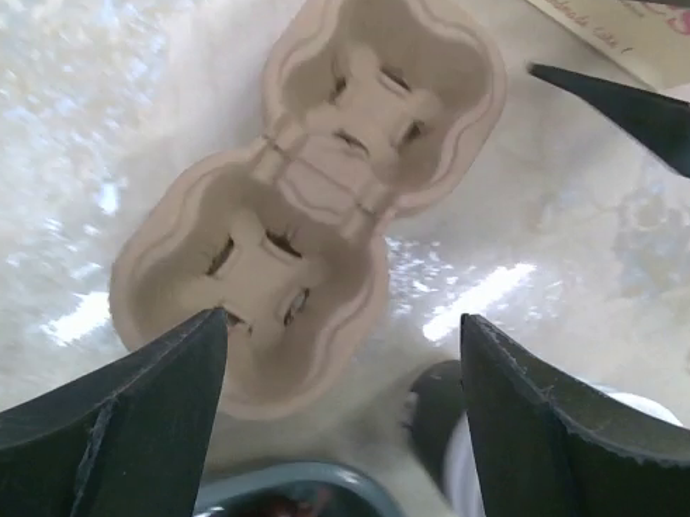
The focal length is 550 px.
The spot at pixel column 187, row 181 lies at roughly 22.7 cm from the camera.
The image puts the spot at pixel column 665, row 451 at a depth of 6.1 cm.
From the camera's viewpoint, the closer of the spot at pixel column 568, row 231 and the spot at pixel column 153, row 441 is the spot at pixel column 153, row 441.
